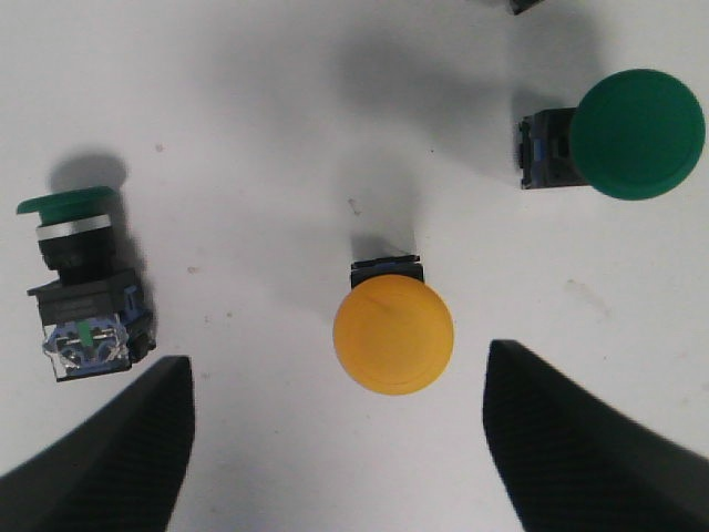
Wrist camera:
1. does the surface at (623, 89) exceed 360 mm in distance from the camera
Nope
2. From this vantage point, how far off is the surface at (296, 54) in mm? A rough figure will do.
246 mm
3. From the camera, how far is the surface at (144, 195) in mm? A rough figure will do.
252 mm
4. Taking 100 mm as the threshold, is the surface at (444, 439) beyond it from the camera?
Yep
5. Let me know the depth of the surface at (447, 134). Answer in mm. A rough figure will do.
243 mm
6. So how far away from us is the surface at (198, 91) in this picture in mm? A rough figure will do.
250 mm
